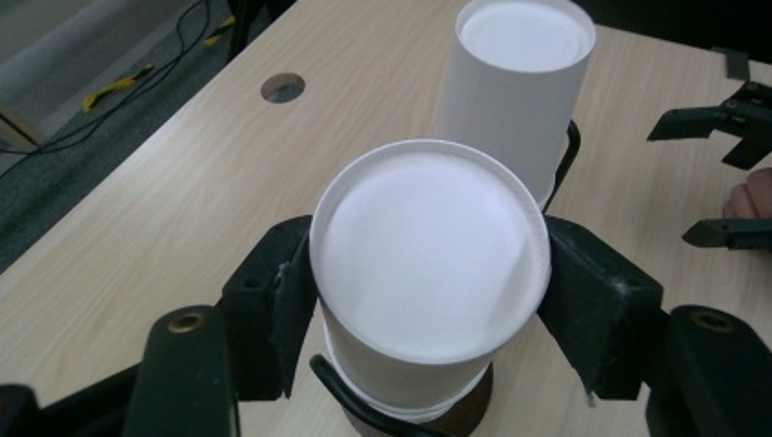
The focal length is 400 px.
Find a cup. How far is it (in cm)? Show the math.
Pixel: (523, 44)
Edges: (447, 72), (571, 108)
Size in the image = √((571 − 447)² + (108 − 72)²) = 129 px
Real size ≈ 5.2 cm
Distance = focal length × real size / size in the image = 400 × 5.2 / 129 = 16.1 cm
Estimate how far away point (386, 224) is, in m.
0.089
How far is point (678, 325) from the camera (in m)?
0.063
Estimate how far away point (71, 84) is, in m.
1.446
